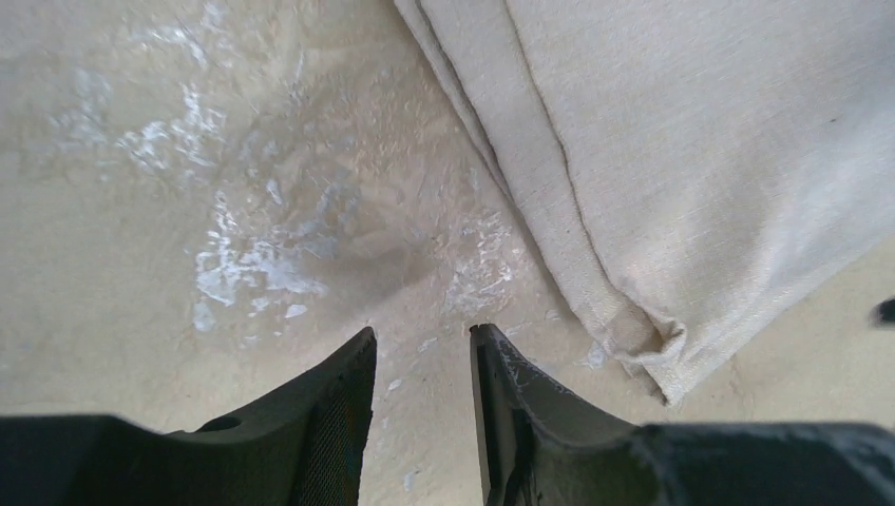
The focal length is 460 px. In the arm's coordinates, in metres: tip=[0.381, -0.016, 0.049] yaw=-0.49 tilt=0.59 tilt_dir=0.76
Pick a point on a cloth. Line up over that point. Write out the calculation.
Cloth: at (682, 120)
Spot straight below the gripper: (415, 294)
Error right in the picture ≈ 0.113 m
Error up in the picture ≈ 0.069 m
Picture right, in the arm's axes = (cos(yaw), sin(yaw)) = (cos(-0.49), sin(-0.49)) = (0.882, -0.471)
Picture up, in the arm's axes = (-sin(yaw), cos(yaw)) = (0.471, 0.882)
Move = error right × picture right + error up × picture up = 0.113 × (0.882, -0.471) + 0.069 × (0.471, 0.882) = (0.132, 0.008) m
New position = tip + move = (0.381, -0.016) + (0.132, 0.008) = (0.513, -0.008) m
Length of the move = √(0.132² + 0.008²) = 0.132 m
Already lined up (within 0.02 m)? 0.132 ≥ 0.02, so no
